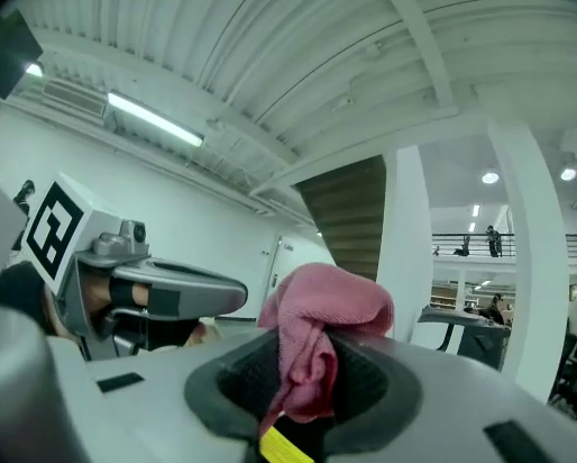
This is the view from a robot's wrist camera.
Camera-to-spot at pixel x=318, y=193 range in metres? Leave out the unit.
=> 2.36
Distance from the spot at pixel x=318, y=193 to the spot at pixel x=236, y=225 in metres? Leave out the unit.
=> 1.73
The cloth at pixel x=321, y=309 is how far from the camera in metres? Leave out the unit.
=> 0.09
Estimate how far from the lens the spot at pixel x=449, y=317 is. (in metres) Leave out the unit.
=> 0.79
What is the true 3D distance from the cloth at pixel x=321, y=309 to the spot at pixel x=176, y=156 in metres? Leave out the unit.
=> 3.37
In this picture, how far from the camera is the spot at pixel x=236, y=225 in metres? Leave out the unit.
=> 3.26
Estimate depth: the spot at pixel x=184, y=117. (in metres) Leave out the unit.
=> 1.71
